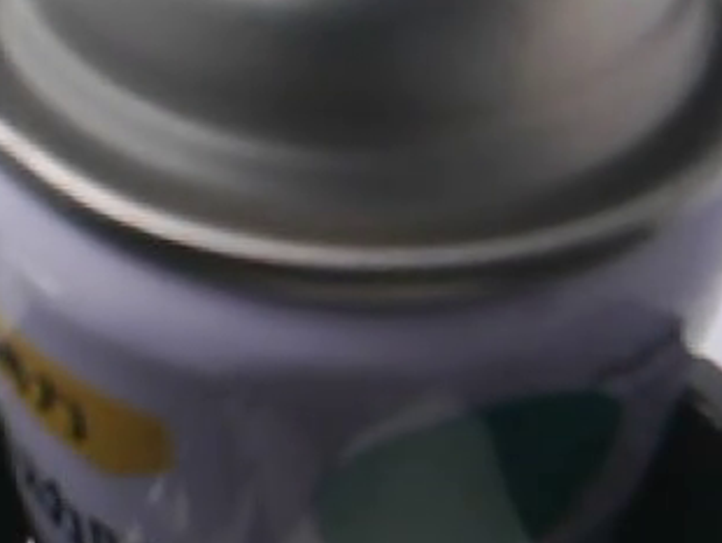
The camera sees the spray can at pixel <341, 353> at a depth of 82 mm.
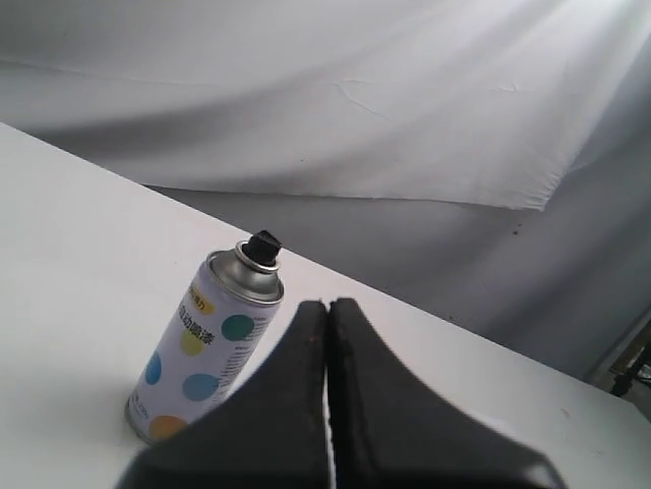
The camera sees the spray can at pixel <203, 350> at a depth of 320 mm.
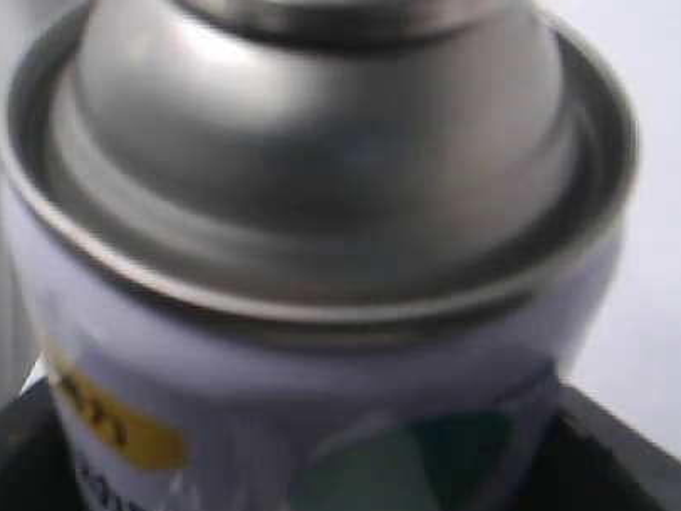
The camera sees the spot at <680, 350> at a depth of 214 mm.
